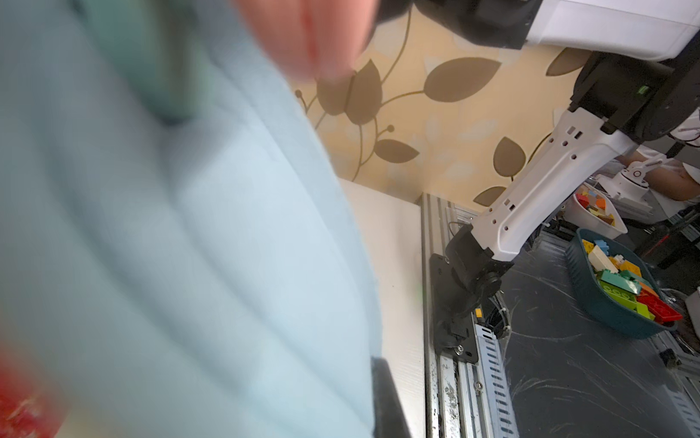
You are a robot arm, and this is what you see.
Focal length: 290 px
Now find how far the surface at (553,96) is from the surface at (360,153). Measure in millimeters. 436 mm
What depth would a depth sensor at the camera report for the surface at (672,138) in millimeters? 559 mm
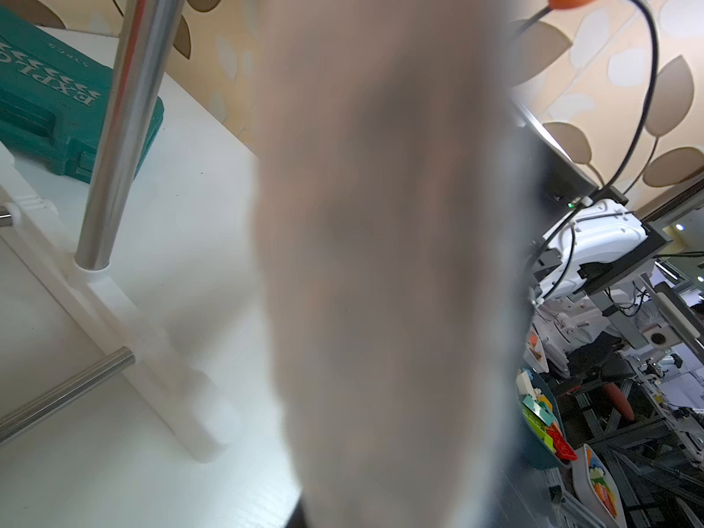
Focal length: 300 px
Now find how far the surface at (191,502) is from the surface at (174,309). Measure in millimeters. 180 mm
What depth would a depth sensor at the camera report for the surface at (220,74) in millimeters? 665 mm
